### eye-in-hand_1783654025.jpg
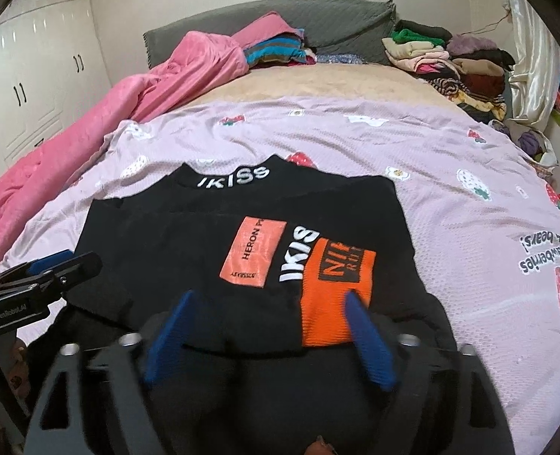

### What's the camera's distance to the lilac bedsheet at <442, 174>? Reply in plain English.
It's 28.3 cm away.

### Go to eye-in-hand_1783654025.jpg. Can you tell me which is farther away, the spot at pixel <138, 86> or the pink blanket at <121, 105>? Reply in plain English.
My answer is the spot at pixel <138, 86>.

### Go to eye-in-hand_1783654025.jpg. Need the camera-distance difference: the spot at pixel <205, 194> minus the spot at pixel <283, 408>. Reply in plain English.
Close to 15.0 cm.

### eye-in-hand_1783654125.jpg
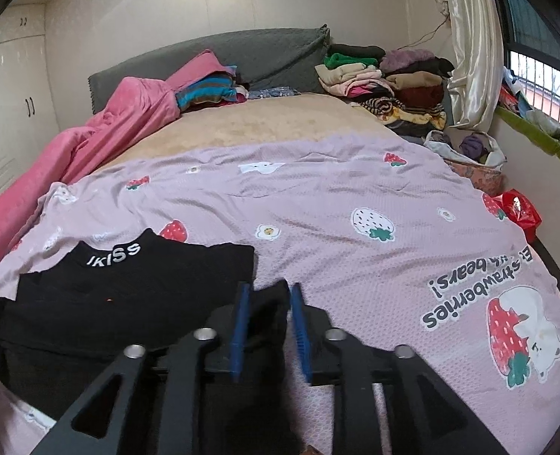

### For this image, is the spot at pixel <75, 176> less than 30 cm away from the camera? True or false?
false

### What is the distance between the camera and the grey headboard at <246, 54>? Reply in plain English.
Roughly 144.9 cm.

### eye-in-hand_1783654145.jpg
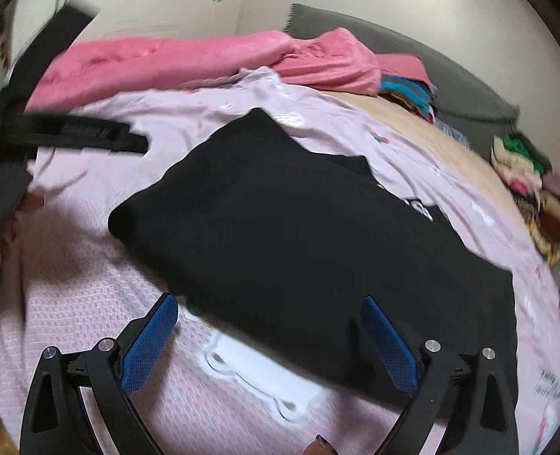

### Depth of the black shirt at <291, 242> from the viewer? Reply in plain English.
Its depth is about 15.9 cm.

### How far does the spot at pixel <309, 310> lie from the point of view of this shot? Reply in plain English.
It's roughly 13.1 cm from the lens.

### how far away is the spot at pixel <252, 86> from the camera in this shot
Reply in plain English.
Close to 48.8 cm.

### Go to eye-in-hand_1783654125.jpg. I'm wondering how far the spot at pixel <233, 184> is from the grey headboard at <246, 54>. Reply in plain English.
roughly 167.1 cm

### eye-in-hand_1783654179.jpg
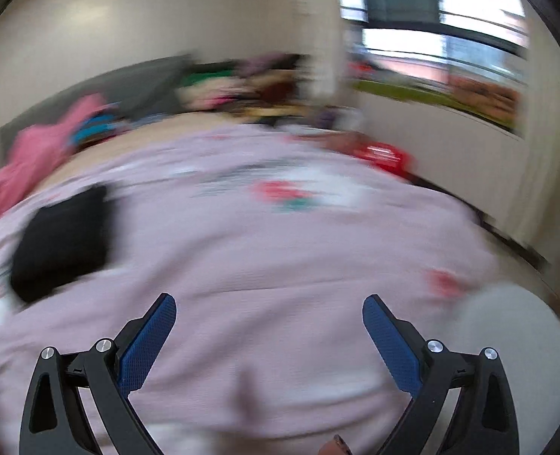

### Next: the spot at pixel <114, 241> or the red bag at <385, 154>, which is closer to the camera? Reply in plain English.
the spot at pixel <114, 241>

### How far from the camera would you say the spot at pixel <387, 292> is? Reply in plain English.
It's 18.0 cm away.

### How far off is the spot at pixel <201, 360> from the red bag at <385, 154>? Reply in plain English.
I'd say 135.9 cm.

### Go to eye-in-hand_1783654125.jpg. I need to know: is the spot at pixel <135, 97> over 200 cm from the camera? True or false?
false

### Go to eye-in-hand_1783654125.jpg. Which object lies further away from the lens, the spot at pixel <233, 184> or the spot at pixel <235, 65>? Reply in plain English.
I think the spot at pixel <235, 65>.

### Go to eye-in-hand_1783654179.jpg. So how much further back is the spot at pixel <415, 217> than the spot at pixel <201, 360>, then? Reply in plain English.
The spot at pixel <415, 217> is 13.5 cm farther back.

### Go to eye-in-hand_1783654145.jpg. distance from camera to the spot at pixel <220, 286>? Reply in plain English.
Somewhere near 13.3 cm.

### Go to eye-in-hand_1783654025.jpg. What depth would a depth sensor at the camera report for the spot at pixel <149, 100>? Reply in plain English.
Estimated at 69.4 cm.

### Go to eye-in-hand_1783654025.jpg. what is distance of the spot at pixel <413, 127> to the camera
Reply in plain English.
Its depth is about 40.3 cm.

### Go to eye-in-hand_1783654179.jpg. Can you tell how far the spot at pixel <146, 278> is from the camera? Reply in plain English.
Approximately 18.6 cm.

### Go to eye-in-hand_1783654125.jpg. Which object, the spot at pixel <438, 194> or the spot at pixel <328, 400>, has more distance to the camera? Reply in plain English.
The spot at pixel <438, 194> is farther.

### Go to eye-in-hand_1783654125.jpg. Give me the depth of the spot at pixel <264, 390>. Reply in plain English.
14.6 cm from the camera.

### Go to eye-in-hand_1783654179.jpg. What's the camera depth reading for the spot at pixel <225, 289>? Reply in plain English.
18.7 cm from the camera.

